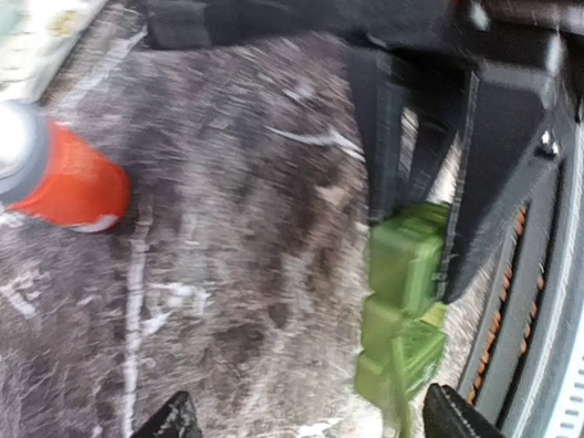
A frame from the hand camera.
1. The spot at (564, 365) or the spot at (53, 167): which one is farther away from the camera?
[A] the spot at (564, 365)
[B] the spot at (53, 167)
[A]
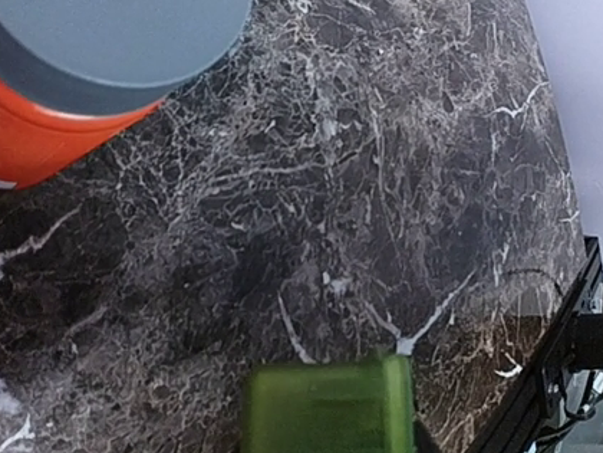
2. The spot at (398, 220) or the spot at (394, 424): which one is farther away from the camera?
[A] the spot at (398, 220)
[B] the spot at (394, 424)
[A]
